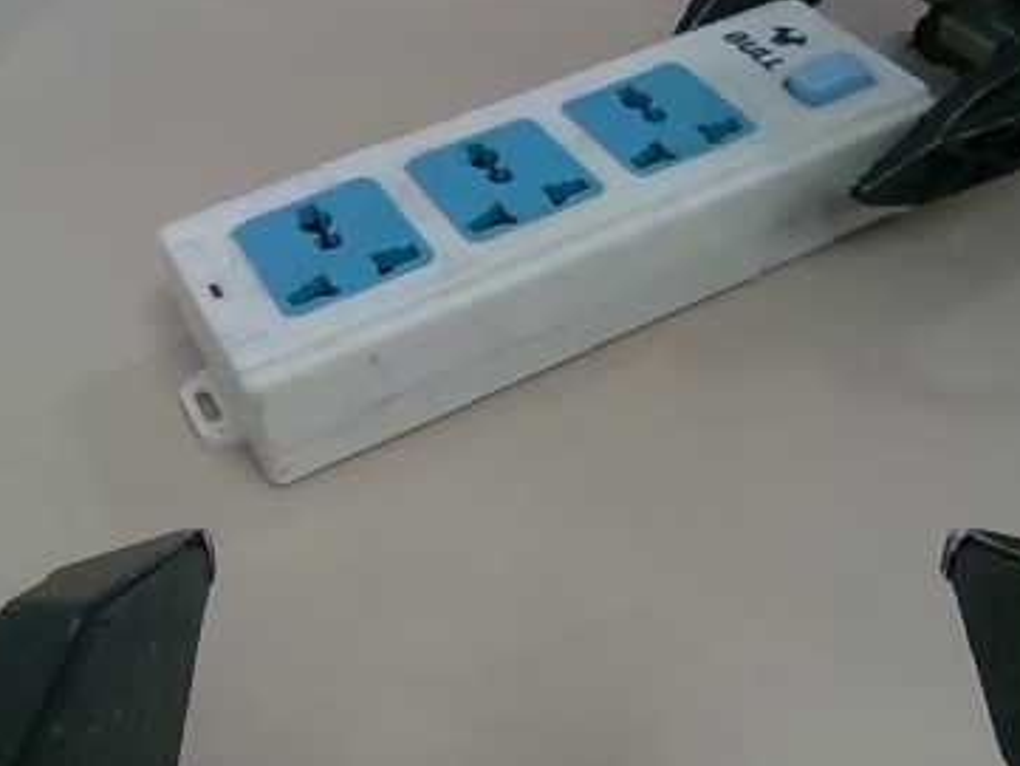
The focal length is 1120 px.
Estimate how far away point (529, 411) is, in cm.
24.6
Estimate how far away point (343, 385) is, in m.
0.221
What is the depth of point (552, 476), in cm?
23.4
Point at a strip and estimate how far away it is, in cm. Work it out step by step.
Position in the image: (529, 233)
Endpoints: (205, 363), (914, 79)
Size in pixels = sqrt((914 - 205)^2 + (363 - 79)^2) = 764 px
True size: about 16.9 cm
Depth = focal length * true size / size in pixels = 1120 * 16.9 / 764 = 24.8 cm
